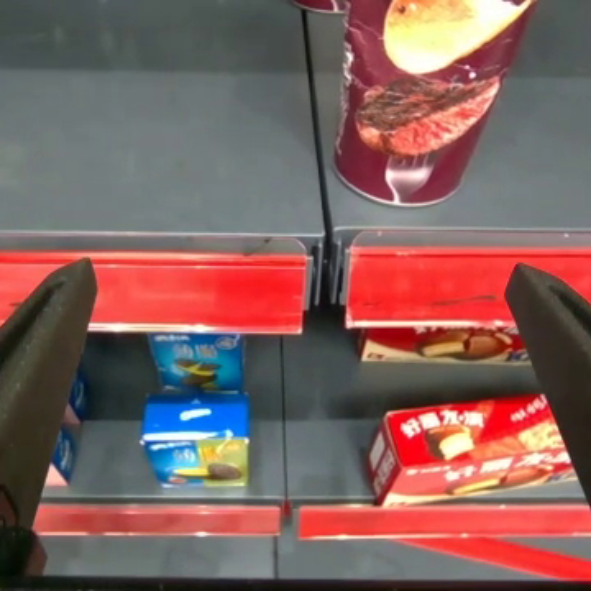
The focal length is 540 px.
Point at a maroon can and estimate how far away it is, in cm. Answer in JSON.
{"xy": [430, 48], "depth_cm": 20.0}
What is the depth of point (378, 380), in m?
0.654
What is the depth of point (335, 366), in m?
0.664
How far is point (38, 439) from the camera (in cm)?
9.1
